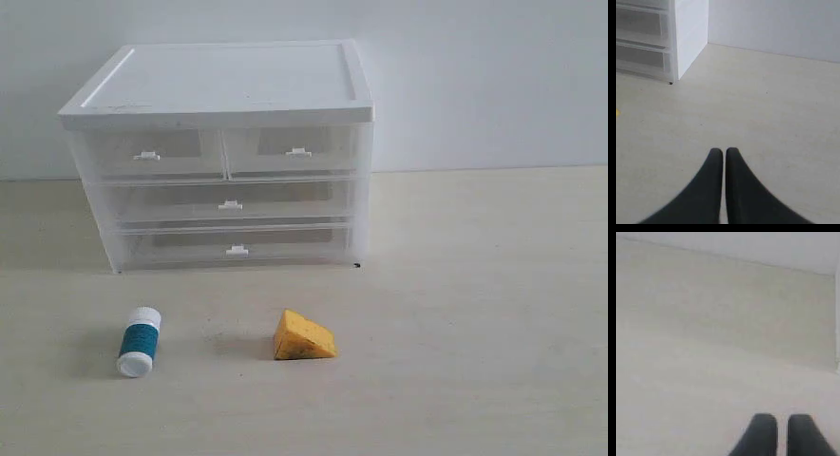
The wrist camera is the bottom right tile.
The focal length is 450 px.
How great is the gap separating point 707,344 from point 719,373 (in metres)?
0.052

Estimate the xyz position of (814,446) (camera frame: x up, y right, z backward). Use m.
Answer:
(-0.022, 0.018, -0.093)

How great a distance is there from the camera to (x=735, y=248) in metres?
0.682

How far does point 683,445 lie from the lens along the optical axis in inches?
14.42

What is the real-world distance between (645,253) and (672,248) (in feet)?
0.145

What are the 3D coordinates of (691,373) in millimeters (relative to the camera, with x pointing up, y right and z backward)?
(-29, -34, -445)

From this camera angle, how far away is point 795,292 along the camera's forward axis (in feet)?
2.018

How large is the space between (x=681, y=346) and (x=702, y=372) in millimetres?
49

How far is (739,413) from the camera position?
400 millimetres

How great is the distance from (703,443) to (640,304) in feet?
0.777

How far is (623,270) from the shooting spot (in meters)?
0.621

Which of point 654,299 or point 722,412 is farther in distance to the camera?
point 654,299

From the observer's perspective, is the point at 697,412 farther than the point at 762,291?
No

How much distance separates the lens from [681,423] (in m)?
0.387

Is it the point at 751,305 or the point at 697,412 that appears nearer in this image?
the point at 697,412

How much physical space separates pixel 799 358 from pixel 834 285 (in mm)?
211

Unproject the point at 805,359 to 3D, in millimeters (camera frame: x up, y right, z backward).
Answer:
(-17, 84, -478)

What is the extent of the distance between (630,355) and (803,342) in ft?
0.617

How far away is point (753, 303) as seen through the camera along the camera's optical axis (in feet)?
1.891

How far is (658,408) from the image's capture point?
0.401 m

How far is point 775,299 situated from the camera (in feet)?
1.933
